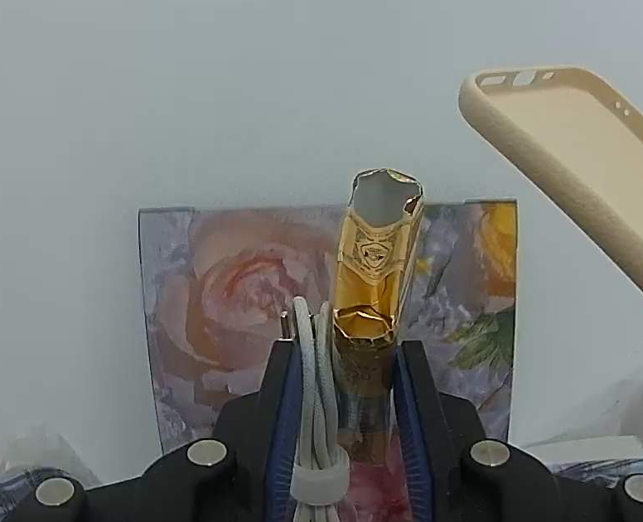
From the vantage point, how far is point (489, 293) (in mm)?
396

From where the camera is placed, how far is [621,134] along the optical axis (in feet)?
0.436

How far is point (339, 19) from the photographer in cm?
35.1

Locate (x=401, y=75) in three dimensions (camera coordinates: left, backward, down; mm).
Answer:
(-61, -371, -142)

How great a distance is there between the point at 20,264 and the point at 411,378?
37.9 cm

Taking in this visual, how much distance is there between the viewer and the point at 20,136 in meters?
0.340

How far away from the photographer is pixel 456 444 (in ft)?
0.275

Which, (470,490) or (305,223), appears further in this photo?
(305,223)

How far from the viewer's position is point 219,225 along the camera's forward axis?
371mm

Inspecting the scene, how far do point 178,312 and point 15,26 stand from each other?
26.1 centimetres

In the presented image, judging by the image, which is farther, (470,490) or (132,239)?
(132,239)

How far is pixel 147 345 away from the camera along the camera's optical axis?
376mm

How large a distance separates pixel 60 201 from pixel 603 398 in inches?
23.50

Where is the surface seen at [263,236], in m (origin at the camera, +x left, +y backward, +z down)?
(0.043, -0.375, -0.018)

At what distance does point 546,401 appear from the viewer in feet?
1.646

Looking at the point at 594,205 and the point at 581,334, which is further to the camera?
the point at 581,334

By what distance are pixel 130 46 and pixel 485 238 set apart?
312 millimetres
